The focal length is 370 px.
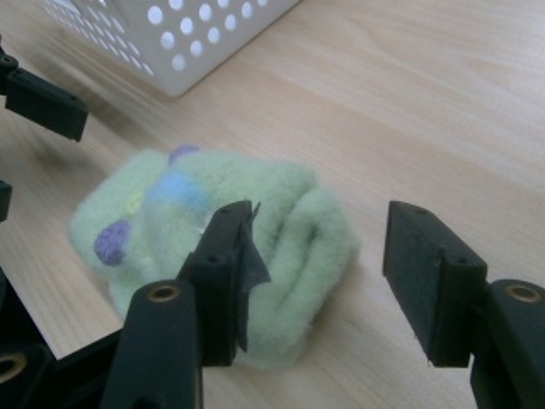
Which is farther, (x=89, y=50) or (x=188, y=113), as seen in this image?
(x=89, y=50)

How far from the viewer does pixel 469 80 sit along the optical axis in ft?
0.642

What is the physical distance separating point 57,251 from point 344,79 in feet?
0.622

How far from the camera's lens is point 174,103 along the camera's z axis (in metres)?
0.245

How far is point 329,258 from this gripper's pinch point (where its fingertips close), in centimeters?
2.0

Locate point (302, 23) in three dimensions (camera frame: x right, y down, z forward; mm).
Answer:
(21, -128, 259)

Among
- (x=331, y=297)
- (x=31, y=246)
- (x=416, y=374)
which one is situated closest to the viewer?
(x=416, y=374)

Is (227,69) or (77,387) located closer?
(77,387)

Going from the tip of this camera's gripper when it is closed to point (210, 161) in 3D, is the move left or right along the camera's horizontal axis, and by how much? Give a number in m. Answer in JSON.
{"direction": "left", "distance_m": 0.038}

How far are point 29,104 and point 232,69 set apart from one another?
0.120m

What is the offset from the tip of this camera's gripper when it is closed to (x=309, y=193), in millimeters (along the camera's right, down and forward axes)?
(1, -13, 23)

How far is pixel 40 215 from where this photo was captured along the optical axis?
0.728 feet

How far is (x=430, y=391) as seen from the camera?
4.91 inches

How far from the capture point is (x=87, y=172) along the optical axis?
0.231 metres

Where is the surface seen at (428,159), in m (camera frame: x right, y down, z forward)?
(0.075, -0.022, 0.175)

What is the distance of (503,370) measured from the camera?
0.063 meters

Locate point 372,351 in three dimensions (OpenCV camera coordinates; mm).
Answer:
(37, 55, 136)

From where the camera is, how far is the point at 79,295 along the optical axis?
0.607ft

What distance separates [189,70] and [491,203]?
0.187 meters

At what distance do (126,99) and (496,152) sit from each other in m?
0.230

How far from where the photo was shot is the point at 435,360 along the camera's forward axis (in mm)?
75

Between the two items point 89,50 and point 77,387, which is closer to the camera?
point 77,387

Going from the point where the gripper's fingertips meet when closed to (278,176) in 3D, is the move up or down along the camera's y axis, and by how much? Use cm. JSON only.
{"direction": "up", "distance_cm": 1.9}

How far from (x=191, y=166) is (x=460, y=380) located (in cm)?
12.5

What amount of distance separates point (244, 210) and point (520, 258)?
115 mm

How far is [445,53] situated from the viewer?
0.211 m

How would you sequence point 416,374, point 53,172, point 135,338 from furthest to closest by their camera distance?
point 53,172
point 416,374
point 135,338
